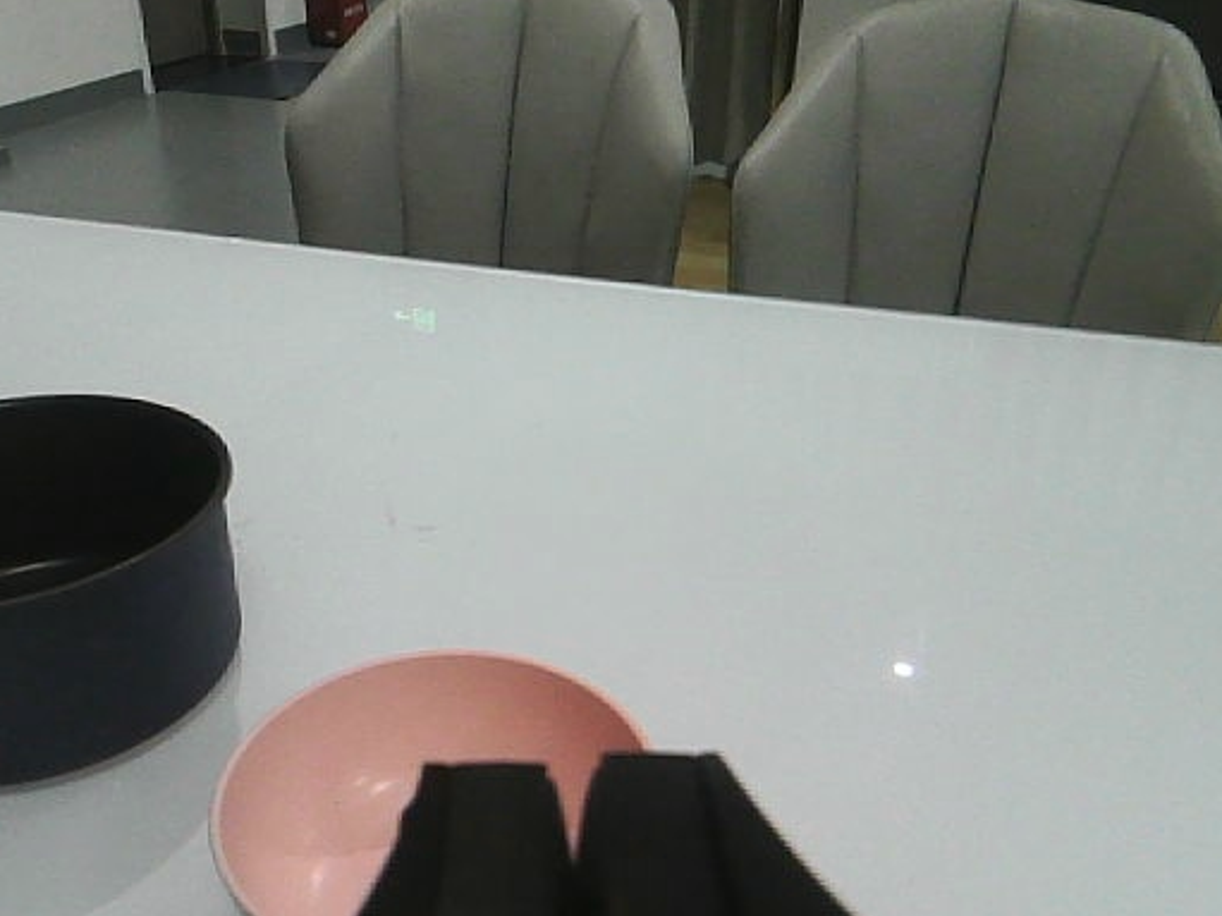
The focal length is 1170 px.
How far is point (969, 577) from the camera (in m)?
0.561
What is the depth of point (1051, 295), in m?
1.201
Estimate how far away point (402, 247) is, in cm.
143.9
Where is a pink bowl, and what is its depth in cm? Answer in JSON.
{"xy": [388, 795], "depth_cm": 40.0}
